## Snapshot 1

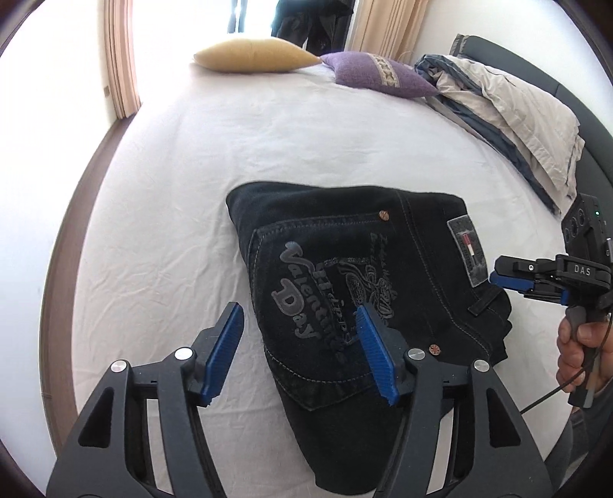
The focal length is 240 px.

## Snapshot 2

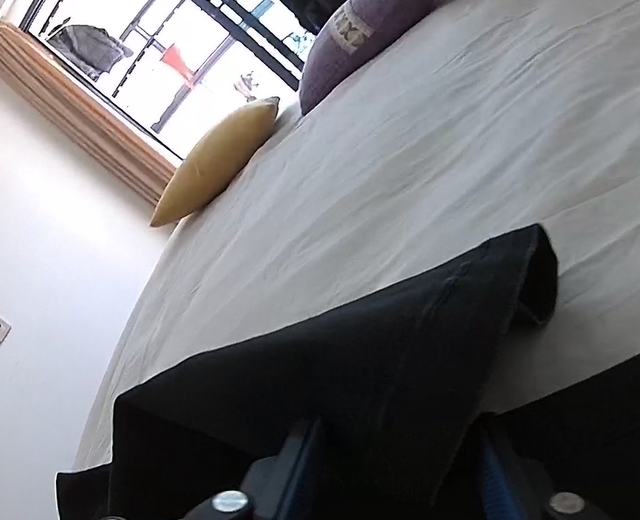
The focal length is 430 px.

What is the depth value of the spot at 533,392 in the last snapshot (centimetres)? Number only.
12.1
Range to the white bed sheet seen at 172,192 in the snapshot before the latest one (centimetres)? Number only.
20.6
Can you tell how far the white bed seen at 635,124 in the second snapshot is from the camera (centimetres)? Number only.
15.8
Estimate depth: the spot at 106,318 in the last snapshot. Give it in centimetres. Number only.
166.1
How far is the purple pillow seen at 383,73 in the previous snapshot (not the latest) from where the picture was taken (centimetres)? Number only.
64.6
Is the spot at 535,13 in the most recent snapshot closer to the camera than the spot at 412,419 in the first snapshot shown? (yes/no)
no
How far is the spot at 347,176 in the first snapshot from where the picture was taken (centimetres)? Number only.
27.6
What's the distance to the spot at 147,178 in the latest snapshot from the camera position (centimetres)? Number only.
227.9
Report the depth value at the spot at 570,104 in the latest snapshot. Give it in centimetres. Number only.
21.0
